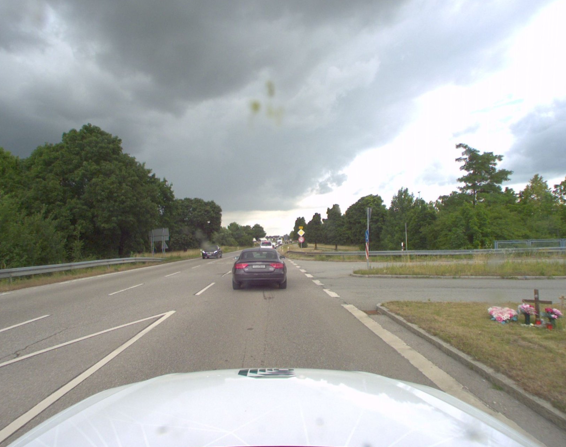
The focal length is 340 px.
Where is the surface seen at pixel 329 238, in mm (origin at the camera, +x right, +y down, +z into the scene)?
(10168, 3523, 77154)

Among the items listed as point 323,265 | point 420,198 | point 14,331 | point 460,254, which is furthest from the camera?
point 420,198

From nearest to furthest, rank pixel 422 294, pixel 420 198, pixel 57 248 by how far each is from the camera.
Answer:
1. pixel 422 294
2. pixel 57 248
3. pixel 420 198

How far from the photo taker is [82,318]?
6964mm

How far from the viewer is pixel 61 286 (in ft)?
40.7

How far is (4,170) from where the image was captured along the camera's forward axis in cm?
2942

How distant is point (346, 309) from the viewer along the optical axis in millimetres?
7657

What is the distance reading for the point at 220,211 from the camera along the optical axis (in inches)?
2488

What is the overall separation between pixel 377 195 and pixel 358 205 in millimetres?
3911

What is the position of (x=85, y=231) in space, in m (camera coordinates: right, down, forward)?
(-15.21, 0.58, 25.17)

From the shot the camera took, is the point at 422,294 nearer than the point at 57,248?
Yes

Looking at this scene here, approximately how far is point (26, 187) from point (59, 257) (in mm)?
14802

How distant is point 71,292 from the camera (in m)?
10.8

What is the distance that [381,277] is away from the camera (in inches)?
590

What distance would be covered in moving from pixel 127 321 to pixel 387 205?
5226cm

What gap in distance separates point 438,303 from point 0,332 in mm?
8803

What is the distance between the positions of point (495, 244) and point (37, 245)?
28968 mm

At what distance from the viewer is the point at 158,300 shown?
9182 millimetres

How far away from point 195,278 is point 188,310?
7722 millimetres

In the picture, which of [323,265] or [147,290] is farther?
[323,265]

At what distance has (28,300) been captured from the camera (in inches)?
362

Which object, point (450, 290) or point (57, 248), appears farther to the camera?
point (57, 248)

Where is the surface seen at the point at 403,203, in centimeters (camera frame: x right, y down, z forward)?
(1603, -262, 4752)
